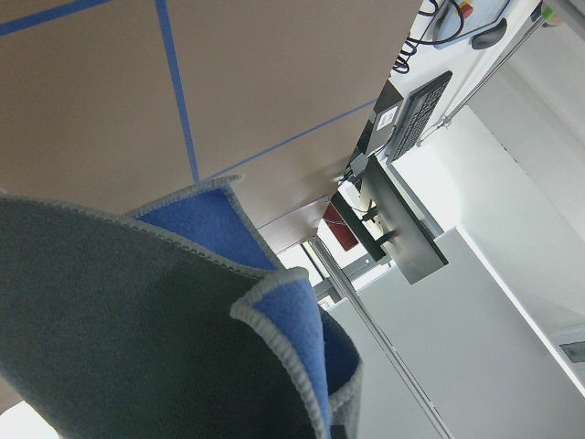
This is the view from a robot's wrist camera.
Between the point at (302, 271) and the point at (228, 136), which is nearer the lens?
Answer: point at (302, 271)
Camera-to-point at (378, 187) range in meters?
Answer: 1.111
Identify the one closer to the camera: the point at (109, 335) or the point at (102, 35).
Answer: point at (109, 335)
